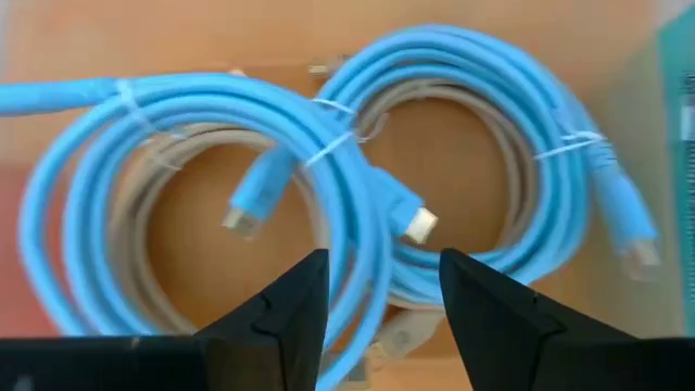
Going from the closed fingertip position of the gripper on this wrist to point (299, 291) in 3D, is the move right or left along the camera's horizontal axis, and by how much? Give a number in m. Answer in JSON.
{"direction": "left", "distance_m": 0.021}

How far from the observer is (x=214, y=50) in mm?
184

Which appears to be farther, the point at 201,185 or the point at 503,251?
the point at 201,185

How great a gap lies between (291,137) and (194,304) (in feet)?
0.364

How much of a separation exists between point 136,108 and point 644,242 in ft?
0.627

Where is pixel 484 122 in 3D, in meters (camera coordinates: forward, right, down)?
(0.181, 0.069, -0.040)

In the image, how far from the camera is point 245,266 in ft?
0.600

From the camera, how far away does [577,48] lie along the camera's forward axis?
17.5cm

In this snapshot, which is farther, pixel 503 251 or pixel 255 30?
pixel 255 30

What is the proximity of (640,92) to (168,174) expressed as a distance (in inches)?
9.35

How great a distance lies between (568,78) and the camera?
0.572ft

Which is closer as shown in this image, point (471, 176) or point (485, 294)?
point (485, 294)

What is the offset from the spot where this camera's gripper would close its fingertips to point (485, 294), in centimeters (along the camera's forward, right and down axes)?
(-3.3, 1.9, 0.2)

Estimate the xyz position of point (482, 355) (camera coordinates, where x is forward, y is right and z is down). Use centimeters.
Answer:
(7.9, 3.0, 3.5)

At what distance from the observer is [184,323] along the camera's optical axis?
0.557 ft

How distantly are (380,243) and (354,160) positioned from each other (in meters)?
0.032

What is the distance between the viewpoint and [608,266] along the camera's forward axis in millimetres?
172

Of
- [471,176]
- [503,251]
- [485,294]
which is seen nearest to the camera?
[485,294]

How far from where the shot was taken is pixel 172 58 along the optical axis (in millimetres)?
185

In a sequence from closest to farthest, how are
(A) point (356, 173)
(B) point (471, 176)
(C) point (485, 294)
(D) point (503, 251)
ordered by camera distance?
(C) point (485, 294) → (A) point (356, 173) → (D) point (503, 251) → (B) point (471, 176)

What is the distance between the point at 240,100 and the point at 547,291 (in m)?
0.169

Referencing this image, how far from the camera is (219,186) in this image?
0.185 metres

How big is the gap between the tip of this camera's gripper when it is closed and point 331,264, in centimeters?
2.4

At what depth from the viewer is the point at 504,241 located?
0.167m

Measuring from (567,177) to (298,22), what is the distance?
14.9 centimetres

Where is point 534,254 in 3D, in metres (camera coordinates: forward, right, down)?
(0.146, 0.077, 0.023)

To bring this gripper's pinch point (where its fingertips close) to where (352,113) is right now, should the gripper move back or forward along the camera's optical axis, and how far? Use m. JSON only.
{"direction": "forward", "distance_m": 0.038}
